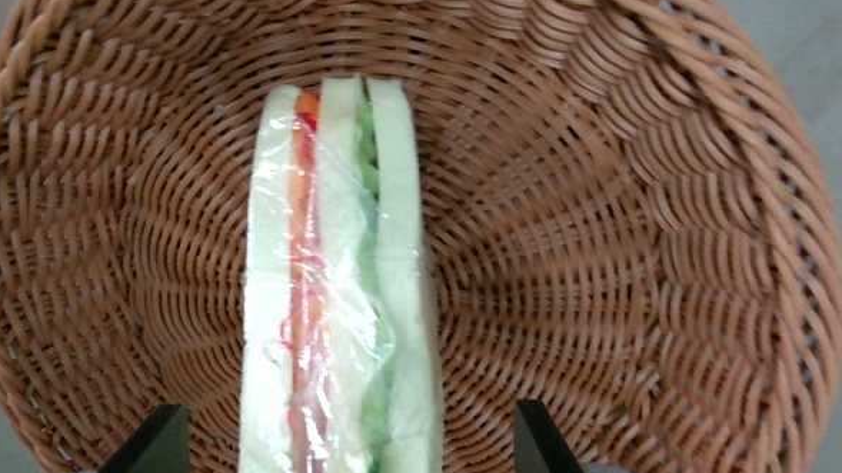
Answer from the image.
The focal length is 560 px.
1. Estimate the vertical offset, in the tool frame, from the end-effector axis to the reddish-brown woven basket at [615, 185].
Up by 5.4 cm.
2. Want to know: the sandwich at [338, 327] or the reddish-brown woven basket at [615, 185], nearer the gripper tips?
The sandwich.
